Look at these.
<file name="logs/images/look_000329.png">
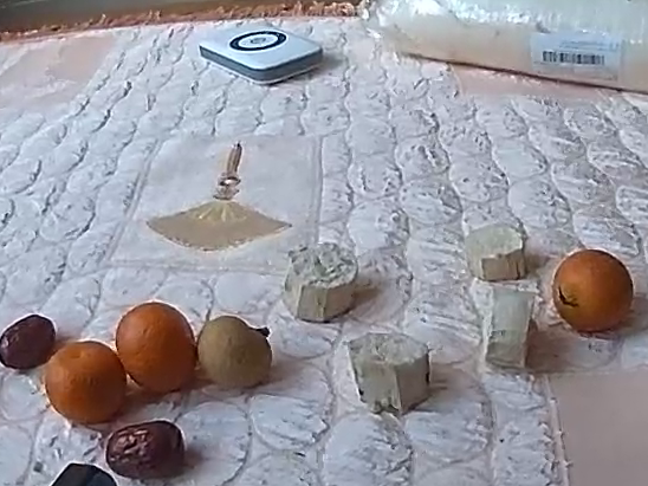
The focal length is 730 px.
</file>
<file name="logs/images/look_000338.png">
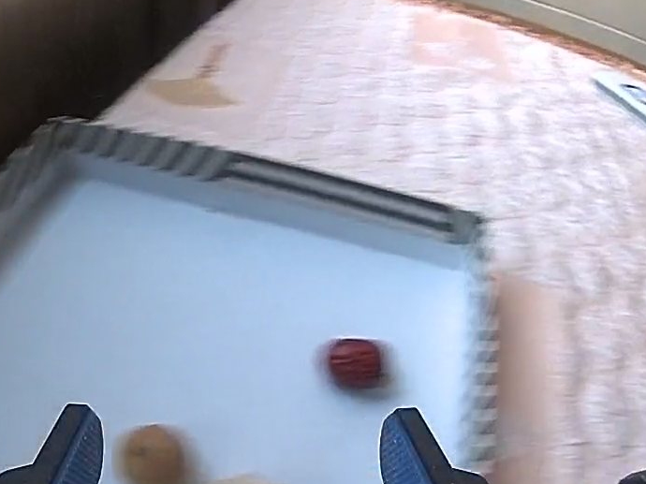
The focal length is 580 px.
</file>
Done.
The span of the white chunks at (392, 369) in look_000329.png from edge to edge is 0.027 meters.
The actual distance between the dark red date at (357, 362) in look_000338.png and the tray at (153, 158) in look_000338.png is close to 0.146 meters.
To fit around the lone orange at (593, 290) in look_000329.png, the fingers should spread 0.034 meters.
